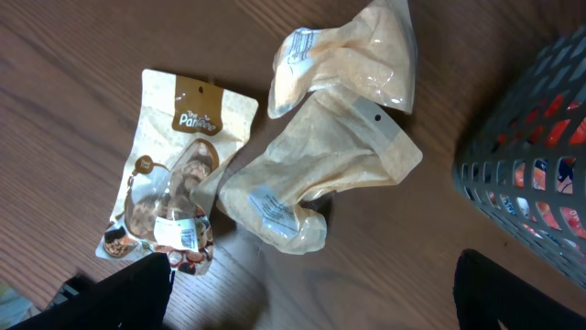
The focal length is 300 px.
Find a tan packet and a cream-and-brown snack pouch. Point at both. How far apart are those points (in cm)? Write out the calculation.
Tan packet: at (342, 149), depth ~ 33.6 cm
Cream-and-brown snack pouch: at (196, 117), depth ~ 36.2 cm
Difference in the image plane ~ 17.9 cm
Depth difference = 36.2 - 33.6 = 2.6 cm
Total distance = sqrt(difference in the image plane**2 + depth difference**2) = sqrt(17.9**2 + 2.6**2) = 18.1 cm
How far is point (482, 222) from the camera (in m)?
0.38
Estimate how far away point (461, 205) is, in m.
0.38
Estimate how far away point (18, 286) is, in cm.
36.7
